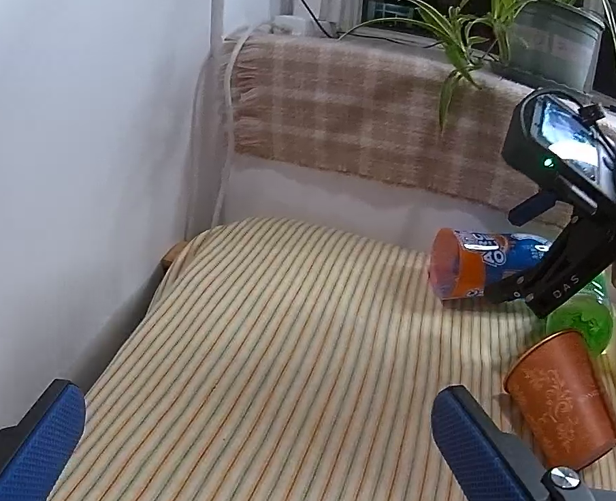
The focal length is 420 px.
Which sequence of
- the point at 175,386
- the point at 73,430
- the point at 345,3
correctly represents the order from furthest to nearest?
the point at 345,3
the point at 175,386
the point at 73,430

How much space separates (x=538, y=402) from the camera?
23.4 centimetres

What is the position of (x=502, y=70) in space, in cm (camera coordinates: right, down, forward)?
(25.1, -22.6, 45.6)

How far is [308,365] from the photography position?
29.2 centimetres

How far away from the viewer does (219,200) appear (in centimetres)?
48.9

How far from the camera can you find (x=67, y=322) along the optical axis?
292 mm

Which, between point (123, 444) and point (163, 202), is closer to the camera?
point (123, 444)

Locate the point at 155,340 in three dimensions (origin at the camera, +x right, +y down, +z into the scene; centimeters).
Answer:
(-11.3, 6.7, 29.2)

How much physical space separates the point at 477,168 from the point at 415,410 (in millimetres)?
263

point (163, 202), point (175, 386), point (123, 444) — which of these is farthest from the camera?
point (163, 202)

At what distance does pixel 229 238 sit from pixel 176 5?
24.1 cm

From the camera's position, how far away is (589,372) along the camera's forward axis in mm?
225

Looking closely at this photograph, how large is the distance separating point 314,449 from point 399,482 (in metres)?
0.056

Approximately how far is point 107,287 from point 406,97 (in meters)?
0.337

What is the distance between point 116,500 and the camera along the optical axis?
18.0 centimetres

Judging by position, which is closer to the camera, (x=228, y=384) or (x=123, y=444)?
(x=123, y=444)

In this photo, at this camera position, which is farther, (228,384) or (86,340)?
(86,340)

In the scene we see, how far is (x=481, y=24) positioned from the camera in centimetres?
36.8

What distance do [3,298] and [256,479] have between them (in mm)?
198

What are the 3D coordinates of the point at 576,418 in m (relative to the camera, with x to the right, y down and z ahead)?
(0.172, 0.100, 0.208)

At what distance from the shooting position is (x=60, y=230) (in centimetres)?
26.6

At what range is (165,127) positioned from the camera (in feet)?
1.229

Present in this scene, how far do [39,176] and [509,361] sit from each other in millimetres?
384
